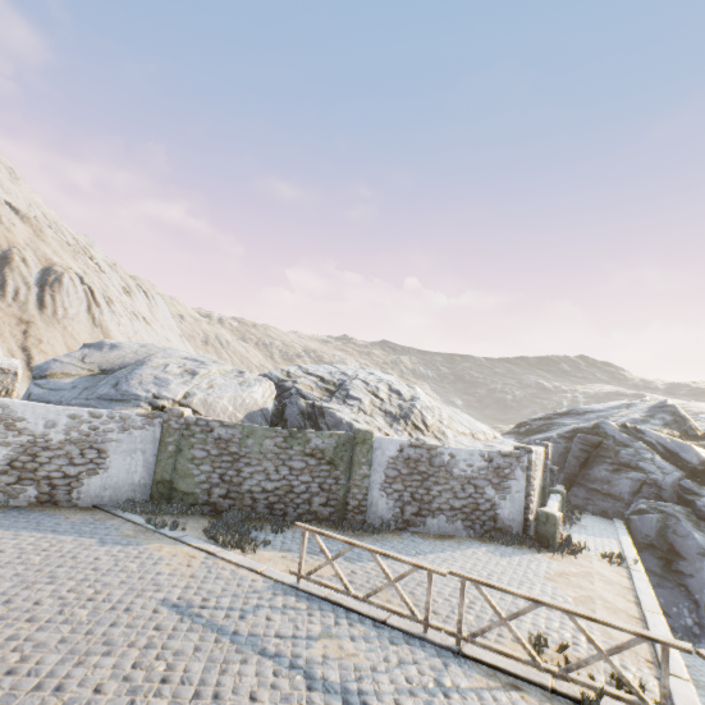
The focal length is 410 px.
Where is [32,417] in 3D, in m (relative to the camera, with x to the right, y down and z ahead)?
(-9.59, 1.99, 12.27)

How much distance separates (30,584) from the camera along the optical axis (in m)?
7.70

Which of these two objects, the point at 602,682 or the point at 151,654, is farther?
the point at 602,682

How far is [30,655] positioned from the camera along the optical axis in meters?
5.79

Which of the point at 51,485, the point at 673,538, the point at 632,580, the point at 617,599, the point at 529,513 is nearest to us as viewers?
the point at 617,599

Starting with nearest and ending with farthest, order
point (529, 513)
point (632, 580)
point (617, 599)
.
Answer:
point (617, 599) < point (632, 580) < point (529, 513)

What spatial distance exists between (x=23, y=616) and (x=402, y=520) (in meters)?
10.1

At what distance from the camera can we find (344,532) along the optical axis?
12.8m

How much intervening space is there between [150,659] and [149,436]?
8.37 m

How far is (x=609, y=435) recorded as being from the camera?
2170 centimetres

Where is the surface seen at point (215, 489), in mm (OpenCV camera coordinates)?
(-4463, 4494, 13319)

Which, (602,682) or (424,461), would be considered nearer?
(602,682)

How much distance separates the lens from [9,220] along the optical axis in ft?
141

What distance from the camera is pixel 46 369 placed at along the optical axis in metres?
16.7

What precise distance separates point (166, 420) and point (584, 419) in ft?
90.0

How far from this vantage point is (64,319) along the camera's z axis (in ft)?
116

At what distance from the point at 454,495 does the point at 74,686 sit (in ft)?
37.1

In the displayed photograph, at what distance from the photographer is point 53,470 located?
12.3 m

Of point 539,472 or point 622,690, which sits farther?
point 539,472

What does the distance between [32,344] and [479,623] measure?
1388 inches

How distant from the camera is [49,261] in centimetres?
4067

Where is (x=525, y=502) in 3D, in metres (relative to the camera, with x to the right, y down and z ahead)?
(6.03, 5.26, 14.26)

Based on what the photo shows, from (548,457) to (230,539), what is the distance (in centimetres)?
1540
